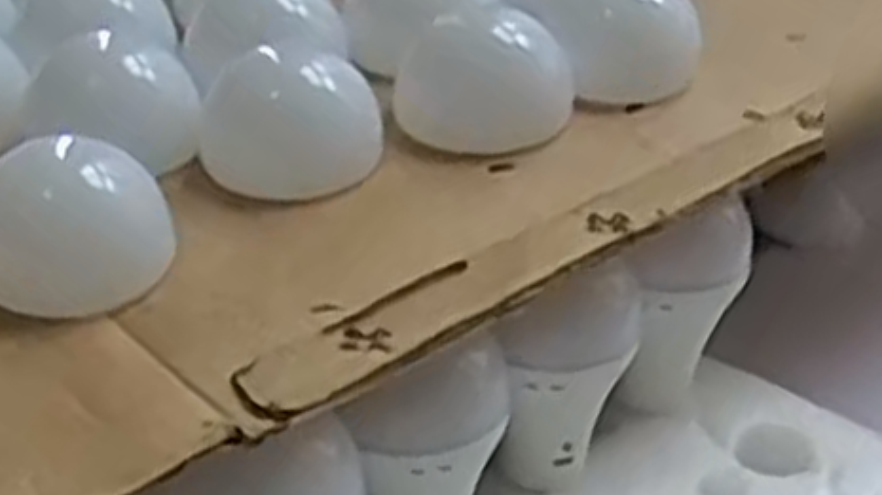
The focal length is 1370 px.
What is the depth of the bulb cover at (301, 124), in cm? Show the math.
Edges: (198, 124), (383, 124)
True size: about 6.7 cm
Size in pixels = 383 - 198 = 185 px
Distance from the camera = focal length * true size / size in pixels = 1370 * 6.7 / 185 = 49.6 cm
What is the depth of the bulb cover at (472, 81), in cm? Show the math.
Edges: (392, 84), (574, 85)
True size: about 6.9 cm
Size in pixels = sqrt((574 - 392)^2 + (85 - 84)^2) = 182 px
Distance from the camera = focal length * true size / size in pixels = 1370 * 6.9 / 182 = 51.9 cm
